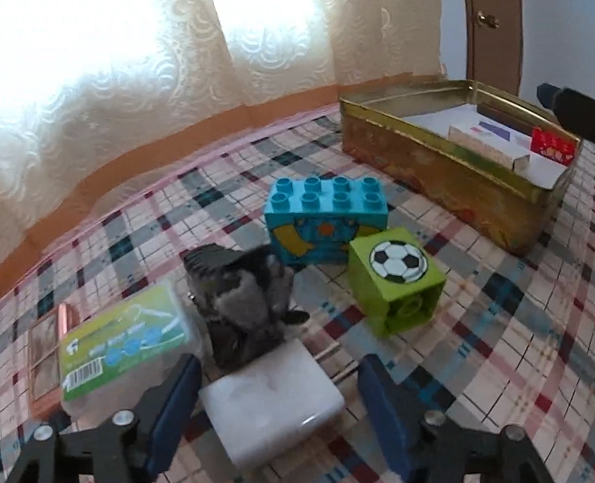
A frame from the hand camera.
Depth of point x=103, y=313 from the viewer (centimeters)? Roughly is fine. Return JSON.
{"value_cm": 13}
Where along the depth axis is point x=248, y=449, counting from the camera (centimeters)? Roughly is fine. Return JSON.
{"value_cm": 8}
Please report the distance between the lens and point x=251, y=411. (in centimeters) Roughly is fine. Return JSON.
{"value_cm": 9}
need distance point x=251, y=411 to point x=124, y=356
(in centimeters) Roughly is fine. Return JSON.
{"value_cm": 6}
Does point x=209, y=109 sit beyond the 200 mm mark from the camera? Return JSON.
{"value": true}
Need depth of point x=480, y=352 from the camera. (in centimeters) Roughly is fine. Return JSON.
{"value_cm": 12}
